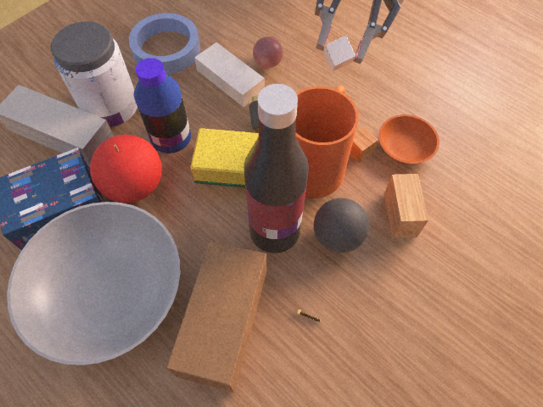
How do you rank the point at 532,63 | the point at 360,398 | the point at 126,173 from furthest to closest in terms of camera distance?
the point at 532,63, the point at 126,173, the point at 360,398

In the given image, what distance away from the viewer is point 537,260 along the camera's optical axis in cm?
53.7

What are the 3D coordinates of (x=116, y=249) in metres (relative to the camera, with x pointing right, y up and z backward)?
(-0.177, -0.053, -0.535)

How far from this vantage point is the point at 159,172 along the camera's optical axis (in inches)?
21.45

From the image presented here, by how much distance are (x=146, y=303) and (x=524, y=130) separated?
52.9cm

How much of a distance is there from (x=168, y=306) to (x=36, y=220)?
0.590ft

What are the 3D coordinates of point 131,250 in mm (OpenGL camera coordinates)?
(-160, -54, -533)

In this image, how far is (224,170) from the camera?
1.808 feet

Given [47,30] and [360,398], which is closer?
[360,398]

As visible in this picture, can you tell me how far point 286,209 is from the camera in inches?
17.58

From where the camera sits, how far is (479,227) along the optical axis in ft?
1.82

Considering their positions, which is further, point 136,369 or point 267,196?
point 136,369

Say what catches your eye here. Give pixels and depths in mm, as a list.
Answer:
- bottle (161, 107): 528 mm

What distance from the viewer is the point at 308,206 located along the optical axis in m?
0.57

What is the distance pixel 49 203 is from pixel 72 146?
0.09 meters

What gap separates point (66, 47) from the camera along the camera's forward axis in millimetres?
532

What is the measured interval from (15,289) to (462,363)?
46.2 centimetres

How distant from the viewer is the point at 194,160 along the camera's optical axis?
0.56 meters
